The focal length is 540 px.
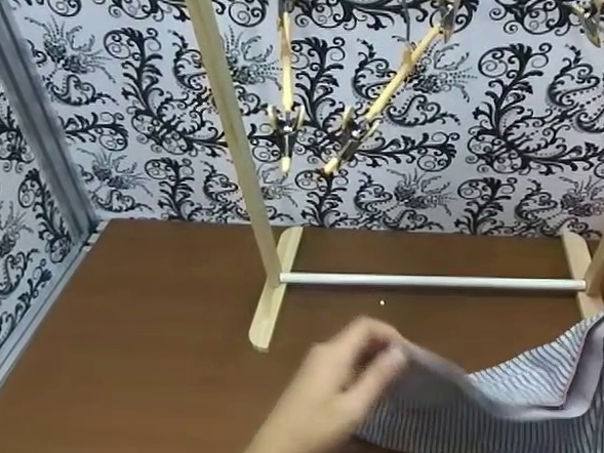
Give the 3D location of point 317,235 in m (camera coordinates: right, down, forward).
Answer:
(0.026, 0.014, 0.844)

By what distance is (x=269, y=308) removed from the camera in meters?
0.716

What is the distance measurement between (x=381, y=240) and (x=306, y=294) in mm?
152

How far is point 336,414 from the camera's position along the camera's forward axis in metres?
0.417

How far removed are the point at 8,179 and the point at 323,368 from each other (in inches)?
22.42

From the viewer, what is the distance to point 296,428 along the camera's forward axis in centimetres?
41.4

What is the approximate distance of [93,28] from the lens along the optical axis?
701 millimetres

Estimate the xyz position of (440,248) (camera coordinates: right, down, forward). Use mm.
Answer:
(211, 34, 795)

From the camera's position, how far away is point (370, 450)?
575 mm

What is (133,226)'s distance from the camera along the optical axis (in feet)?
2.991

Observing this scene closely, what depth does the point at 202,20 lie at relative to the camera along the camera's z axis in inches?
18.54

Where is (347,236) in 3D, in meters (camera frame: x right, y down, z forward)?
(0.072, 0.016, 0.840)

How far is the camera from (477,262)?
2.518ft

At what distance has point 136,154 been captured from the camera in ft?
2.717

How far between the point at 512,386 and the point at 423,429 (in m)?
0.122
